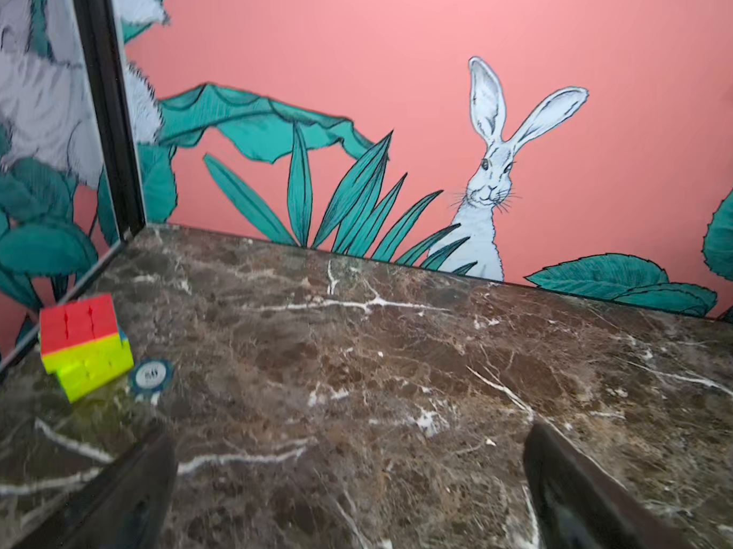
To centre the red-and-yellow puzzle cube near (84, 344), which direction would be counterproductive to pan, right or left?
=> Right.
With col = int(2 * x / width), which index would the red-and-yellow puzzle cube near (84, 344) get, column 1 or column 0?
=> Column 0.
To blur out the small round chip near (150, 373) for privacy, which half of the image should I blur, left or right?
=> Left.
